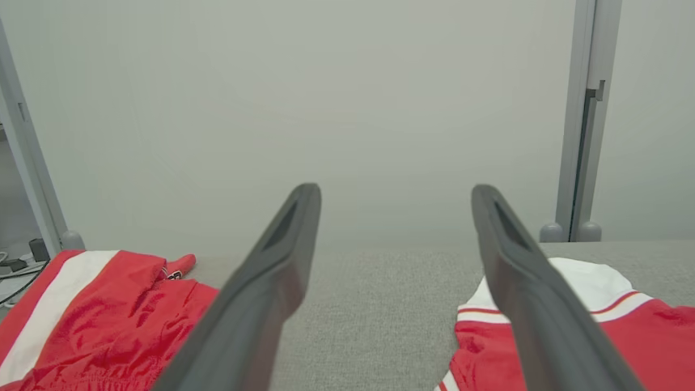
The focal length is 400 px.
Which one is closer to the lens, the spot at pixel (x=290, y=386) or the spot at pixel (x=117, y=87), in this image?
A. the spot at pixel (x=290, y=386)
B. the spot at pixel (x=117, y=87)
A.
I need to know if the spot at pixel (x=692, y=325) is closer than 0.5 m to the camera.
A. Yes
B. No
A.
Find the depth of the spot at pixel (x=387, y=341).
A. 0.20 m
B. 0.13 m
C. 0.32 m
C.
